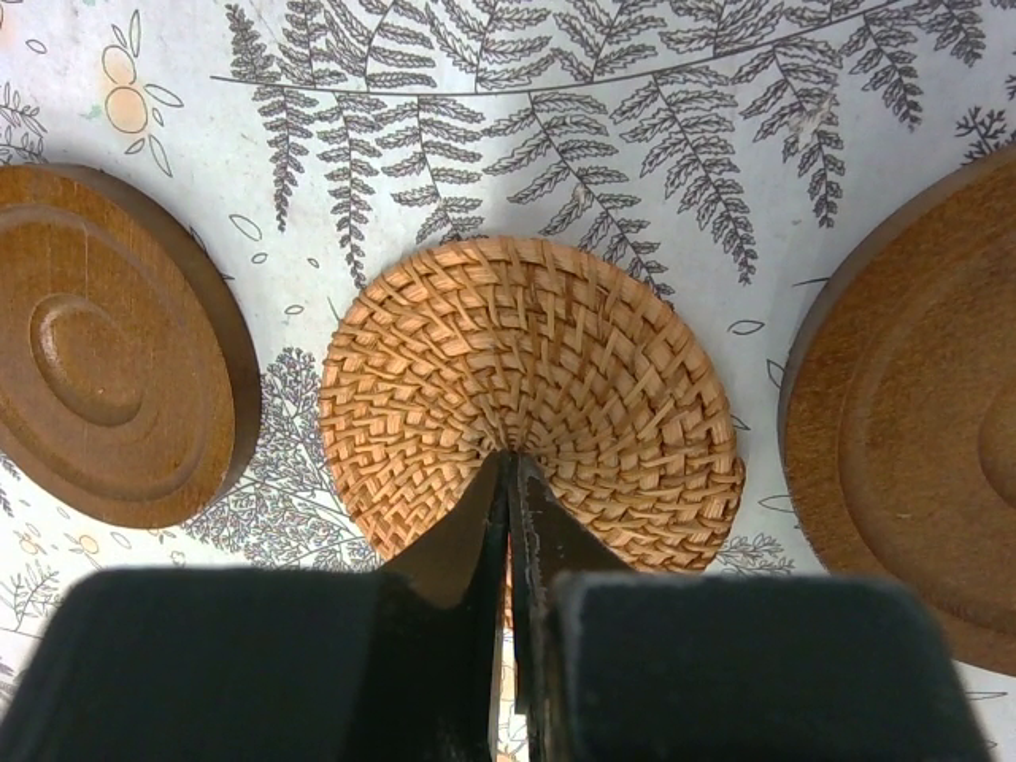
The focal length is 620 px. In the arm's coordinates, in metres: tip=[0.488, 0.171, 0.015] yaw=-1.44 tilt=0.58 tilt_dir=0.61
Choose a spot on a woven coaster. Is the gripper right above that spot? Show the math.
Woven coaster: at (488, 345)
Going straight down, the gripper lands at: (513, 461)
Gap right in the picture: about -0.005 m
Gap up in the picture: about 0.029 m
Picture right, in the arm's axes = (cos(yaw), sin(yaw)) = (cos(-1.44), sin(-1.44)) = (0.130, -0.991)
Picture up, in the arm's axes = (-sin(yaw), cos(yaw)) = (0.991, 0.130)
Move = gap right * picture right + gap up * picture up = -0.005 * (0.130, -0.991) + 0.029 * (0.991, 0.130) = (0.028, 0.009) m
Goal = tip + move = (0.488, 0.171) + (0.028, 0.009) = (0.516, 0.180) m
Distance to move = sqrt(0.028^2 + 0.009^2) = 0.029 m
Lined up (within 0.02 m)? 0.029 >= 0.02, so no
